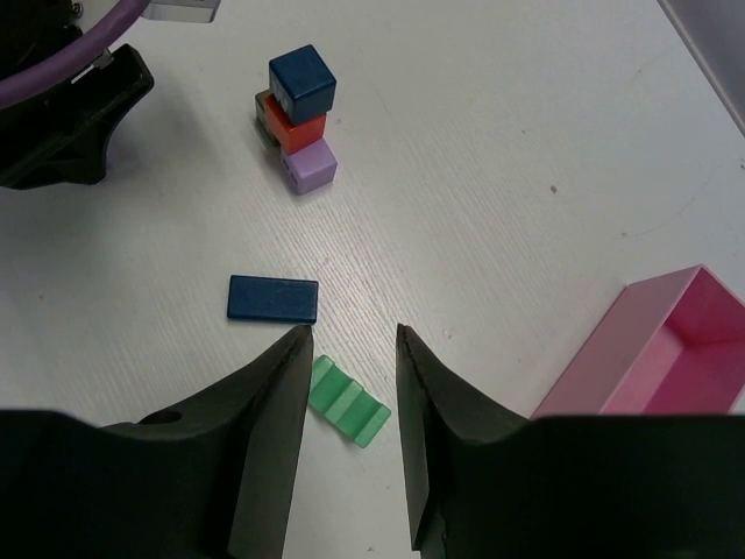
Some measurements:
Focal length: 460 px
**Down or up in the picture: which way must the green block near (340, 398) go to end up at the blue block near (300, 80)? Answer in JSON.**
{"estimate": "up"}

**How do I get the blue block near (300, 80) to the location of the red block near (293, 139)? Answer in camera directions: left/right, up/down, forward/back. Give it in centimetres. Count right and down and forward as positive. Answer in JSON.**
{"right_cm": -1.0, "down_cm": 2.2, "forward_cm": 3.6}

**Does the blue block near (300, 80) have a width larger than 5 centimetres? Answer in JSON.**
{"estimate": false}

